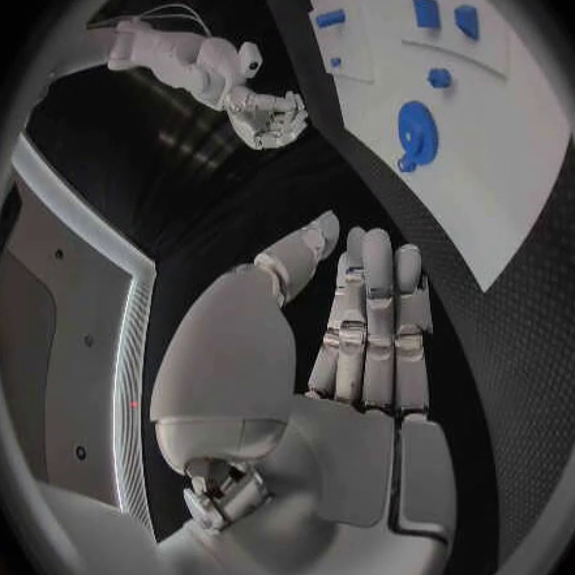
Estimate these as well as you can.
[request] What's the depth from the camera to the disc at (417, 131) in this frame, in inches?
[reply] about 4.8 inches
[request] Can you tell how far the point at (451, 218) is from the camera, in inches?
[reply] about 5.5 inches
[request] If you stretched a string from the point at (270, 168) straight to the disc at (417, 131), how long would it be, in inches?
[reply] about 44.7 inches
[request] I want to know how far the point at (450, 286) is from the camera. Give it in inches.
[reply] about 7.3 inches
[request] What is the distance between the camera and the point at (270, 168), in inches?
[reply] about 43.4 inches
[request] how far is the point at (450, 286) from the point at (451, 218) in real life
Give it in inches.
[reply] about 3.5 inches
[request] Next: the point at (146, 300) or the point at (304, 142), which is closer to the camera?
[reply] the point at (304, 142)
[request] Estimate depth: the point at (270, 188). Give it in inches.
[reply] about 40.5 inches
